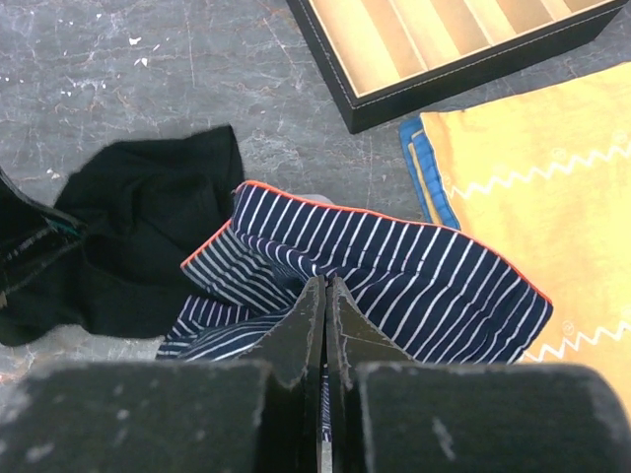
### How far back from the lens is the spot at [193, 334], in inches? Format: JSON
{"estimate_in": 12}

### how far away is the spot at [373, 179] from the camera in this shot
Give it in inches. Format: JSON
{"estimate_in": 14}

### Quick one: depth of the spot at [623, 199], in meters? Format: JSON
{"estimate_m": 0.33}

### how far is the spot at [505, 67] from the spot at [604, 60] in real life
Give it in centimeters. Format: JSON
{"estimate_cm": 10}

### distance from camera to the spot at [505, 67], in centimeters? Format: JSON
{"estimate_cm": 36}

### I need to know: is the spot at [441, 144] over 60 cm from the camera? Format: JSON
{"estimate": false}

